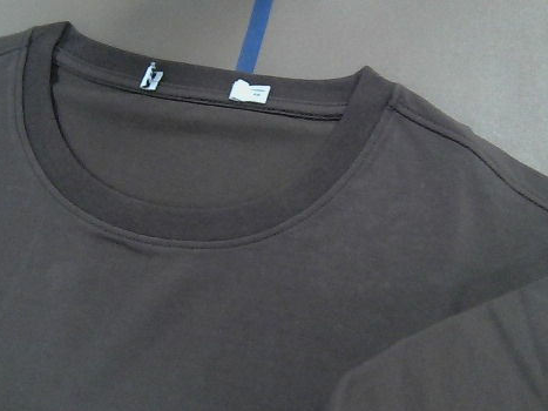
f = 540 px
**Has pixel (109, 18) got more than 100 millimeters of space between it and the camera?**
yes

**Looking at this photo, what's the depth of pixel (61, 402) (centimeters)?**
Around 22.8 centimeters.

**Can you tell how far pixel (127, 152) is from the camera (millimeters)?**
About 278 millimeters from the camera.

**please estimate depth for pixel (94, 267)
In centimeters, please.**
Maybe 25.3 centimeters.

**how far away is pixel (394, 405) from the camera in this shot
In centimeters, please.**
Roughly 22.3 centimeters.

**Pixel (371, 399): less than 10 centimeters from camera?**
no

